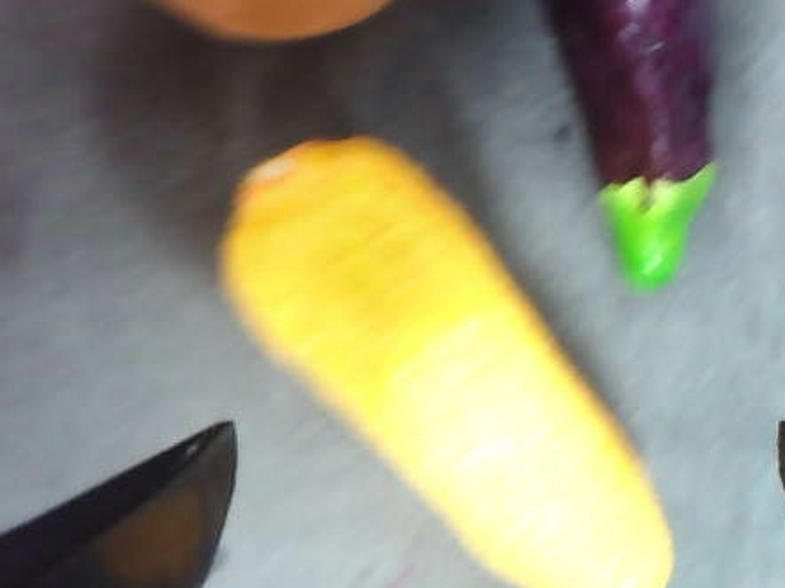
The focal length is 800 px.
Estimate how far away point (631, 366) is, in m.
0.212
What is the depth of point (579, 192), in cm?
20.0
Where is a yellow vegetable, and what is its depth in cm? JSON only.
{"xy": [368, 283], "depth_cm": 14.4}
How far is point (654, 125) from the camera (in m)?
0.174
